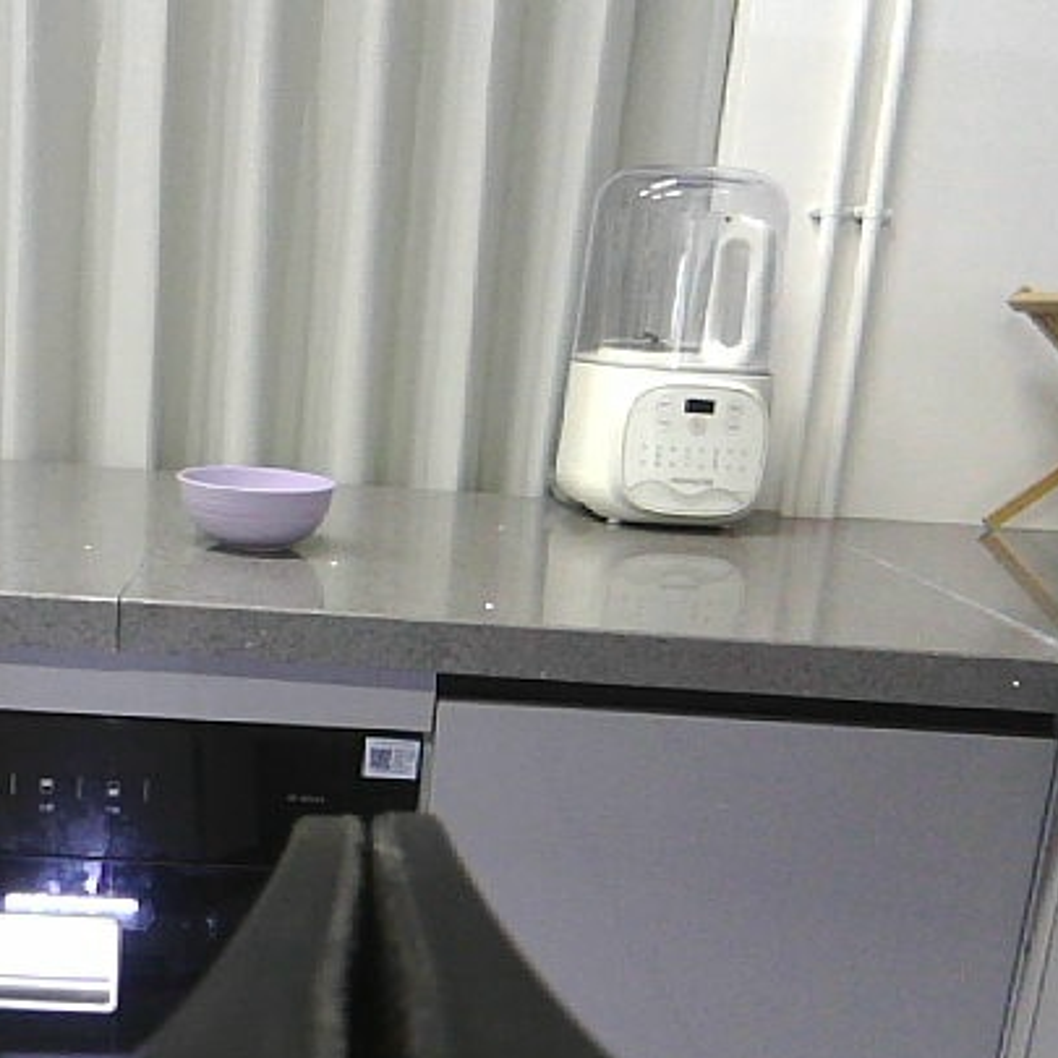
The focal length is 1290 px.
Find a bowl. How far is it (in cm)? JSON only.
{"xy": [249, 508], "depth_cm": 105.7}
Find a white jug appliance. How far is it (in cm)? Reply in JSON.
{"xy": [667, 380], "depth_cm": 130.9}
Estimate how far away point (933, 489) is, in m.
1.557
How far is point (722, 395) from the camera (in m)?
1.309
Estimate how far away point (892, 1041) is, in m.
1.007
